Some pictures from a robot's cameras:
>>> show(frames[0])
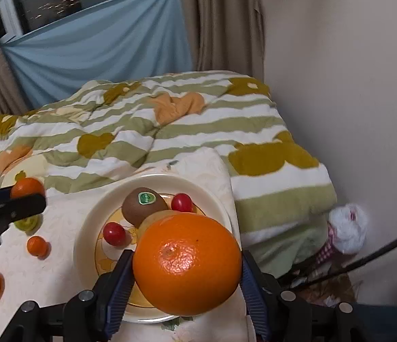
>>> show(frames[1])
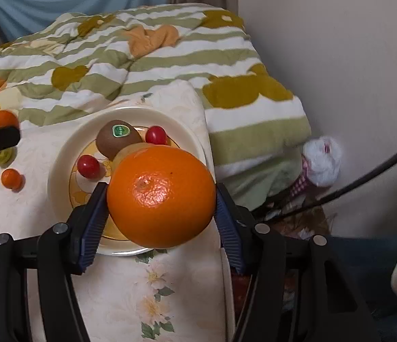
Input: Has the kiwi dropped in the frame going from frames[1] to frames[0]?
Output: Yes
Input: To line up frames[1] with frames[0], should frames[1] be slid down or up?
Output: Down
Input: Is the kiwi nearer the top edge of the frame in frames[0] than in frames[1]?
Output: No
